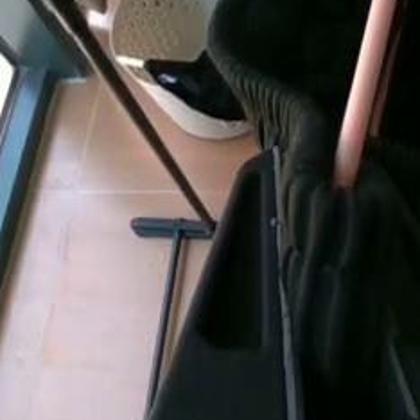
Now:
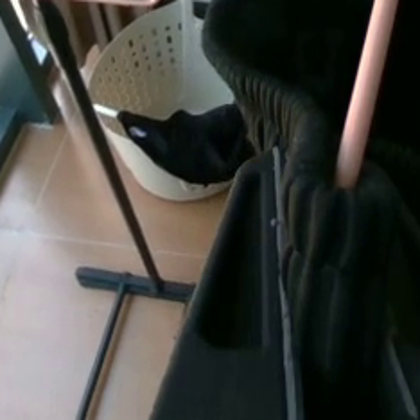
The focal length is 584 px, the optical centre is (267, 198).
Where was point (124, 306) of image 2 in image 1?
[182, 251]
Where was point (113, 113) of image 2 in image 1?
[140, 63]
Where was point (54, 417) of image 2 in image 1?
[133, 364]
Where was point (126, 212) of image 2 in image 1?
[168, 165]
